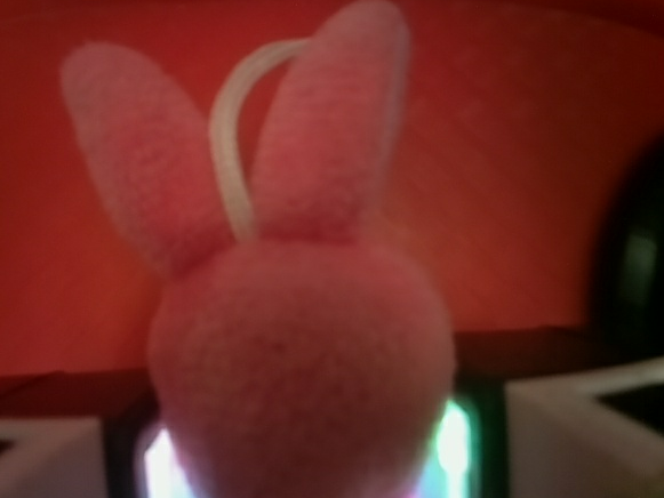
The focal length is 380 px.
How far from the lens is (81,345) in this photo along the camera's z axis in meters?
0.073

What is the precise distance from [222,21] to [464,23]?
0.052m

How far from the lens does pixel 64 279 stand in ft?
0.240

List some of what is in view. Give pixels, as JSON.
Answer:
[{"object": "plush rabbit", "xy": [298, 355]}]

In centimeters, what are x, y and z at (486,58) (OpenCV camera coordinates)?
(3.4, -4.2, 8.3)

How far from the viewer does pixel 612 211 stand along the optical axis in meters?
0.084

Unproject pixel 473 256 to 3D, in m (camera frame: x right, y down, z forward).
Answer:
(0.030, 0.002, 0.082)

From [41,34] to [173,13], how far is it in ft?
0.100

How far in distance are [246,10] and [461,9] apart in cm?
4.6

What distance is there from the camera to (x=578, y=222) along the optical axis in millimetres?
83

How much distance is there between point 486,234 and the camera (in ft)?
0.271

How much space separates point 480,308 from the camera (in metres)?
0.082

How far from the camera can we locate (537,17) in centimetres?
8.3

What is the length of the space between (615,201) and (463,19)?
52mm

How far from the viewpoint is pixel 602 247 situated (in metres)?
0.083
